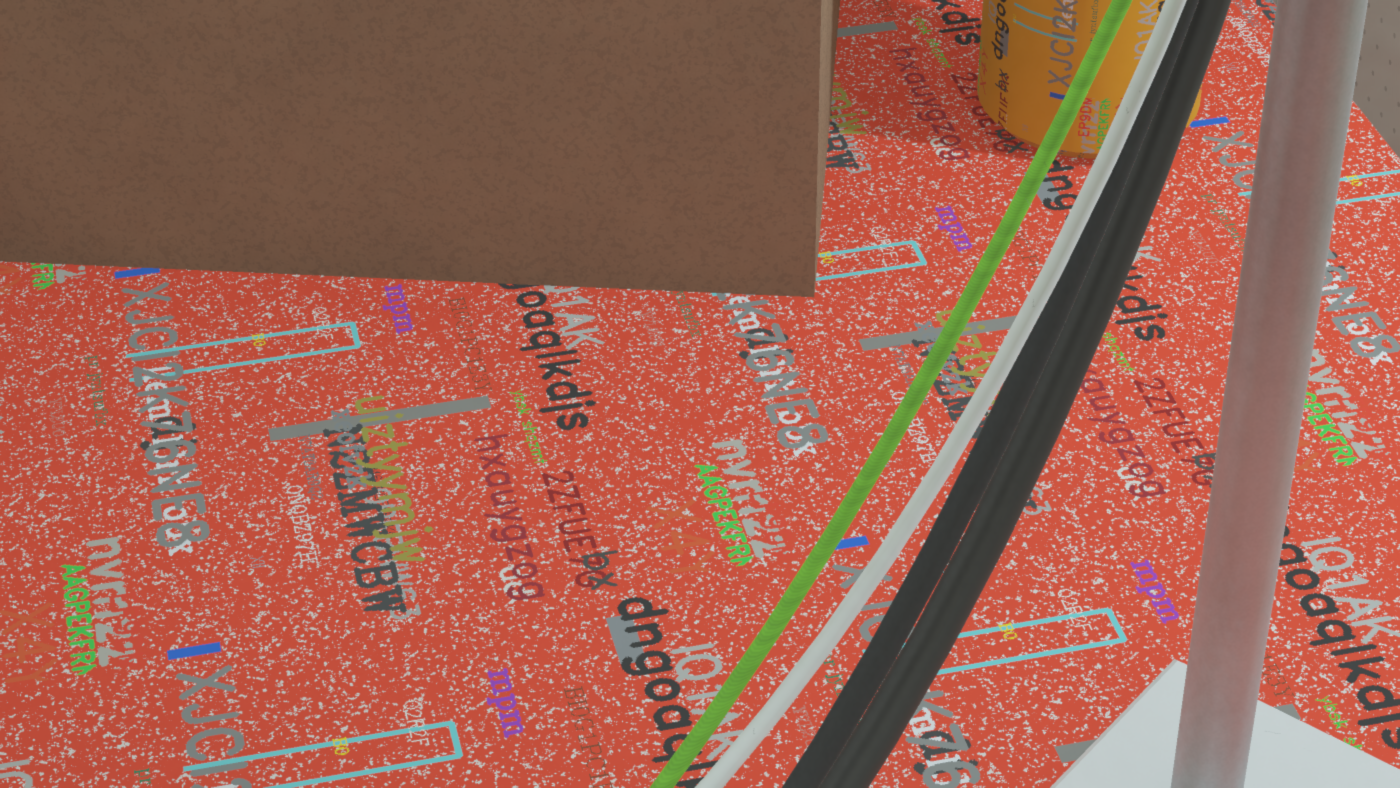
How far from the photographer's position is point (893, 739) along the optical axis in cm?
53.7

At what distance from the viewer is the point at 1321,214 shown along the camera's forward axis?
59.8cm

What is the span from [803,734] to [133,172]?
306 mm

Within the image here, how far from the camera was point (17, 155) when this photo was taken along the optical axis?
91.7 cm

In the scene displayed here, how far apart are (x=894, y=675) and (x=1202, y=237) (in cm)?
44.5

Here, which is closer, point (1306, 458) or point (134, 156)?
point (1306, 458)

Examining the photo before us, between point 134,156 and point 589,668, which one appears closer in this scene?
point 589,668

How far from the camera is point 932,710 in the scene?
774 mm

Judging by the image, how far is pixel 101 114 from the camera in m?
0.91

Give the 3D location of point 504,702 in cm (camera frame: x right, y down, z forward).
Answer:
(-5.3, 8.4, 77.7)

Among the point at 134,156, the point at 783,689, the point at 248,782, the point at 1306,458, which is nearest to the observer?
the point at 783,689

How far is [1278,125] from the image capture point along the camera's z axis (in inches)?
23.08

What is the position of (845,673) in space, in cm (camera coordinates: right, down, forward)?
(4.0, 7.7, 78.5)

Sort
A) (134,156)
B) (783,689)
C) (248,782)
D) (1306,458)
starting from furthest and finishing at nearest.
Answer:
(134,156) → (1306,458) → (248,782) → (783,689)

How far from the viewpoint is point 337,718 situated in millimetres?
773

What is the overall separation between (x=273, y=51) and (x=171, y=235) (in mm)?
82

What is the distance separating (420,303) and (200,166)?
83mm

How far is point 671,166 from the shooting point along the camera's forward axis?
0.90 metres

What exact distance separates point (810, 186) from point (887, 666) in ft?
1.28

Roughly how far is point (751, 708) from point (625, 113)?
0.21 m

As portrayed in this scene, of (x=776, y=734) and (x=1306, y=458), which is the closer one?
(x=776, y=734)

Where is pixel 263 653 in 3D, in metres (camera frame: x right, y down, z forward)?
(-0.122, 0.072, 0.793)

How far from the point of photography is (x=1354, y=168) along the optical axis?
98.4 centimetres
